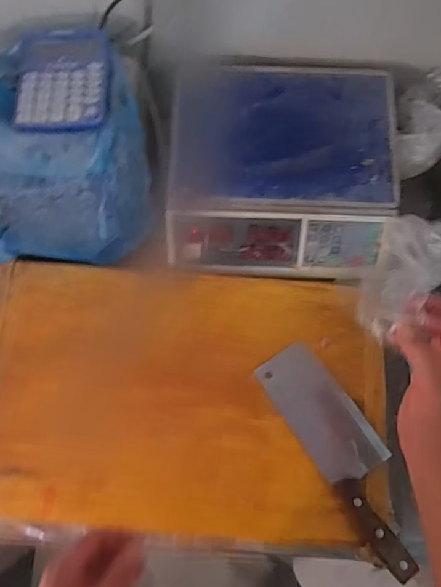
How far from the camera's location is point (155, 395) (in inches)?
24.31

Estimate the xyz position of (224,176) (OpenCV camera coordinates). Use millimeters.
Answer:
(6, -167, 624)

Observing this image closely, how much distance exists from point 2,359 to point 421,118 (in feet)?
2.328

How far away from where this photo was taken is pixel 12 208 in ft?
2.036

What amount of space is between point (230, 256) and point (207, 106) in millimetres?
228

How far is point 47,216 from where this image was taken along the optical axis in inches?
24.48

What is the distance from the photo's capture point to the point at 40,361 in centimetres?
62.8

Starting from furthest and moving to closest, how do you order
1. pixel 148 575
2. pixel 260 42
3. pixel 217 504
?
1. pixel 148 575
2. pixel 260 42
3. pixel 217 504

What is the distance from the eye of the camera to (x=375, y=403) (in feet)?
2.025

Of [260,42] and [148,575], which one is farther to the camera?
[148,575]

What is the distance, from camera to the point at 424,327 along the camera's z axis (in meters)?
0.398

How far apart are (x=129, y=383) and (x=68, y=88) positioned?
412mm

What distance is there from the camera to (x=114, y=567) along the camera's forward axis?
41.9cm

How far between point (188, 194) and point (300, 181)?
0.526 feet

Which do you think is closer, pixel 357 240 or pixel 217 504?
pixel 217 504

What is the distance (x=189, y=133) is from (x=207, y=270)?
8.02 inches

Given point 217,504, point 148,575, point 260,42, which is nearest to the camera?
point 217,504

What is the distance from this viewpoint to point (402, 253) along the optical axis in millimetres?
493

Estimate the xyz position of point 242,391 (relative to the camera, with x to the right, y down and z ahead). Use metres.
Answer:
(0.032, 0.138, 0.614)

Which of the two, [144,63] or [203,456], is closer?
[203,456]

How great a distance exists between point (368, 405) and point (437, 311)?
238 millimetres

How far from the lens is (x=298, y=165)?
627 mm

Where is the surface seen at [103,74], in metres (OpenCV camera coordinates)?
(-0.159, -0.297, 0.594)
